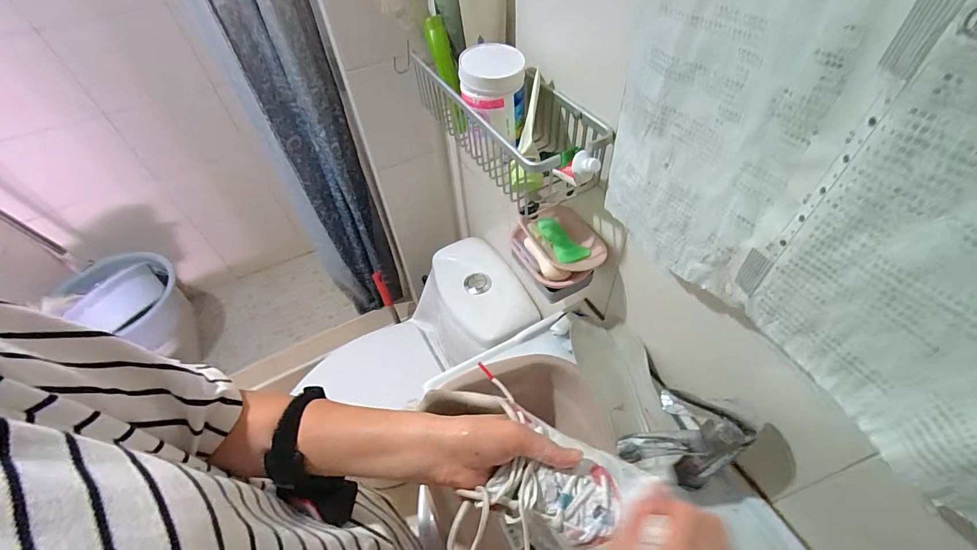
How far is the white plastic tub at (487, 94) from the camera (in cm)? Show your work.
Edges: (513, 46), (513, 146)
True size ≈ 14.5 cm
Apparent size = 146 - 46 = 100 px
Focal length ≈ 410 px
Depth = focal length · true size / apparent size = 410 · 14.5 / 100 = 59.5 cm
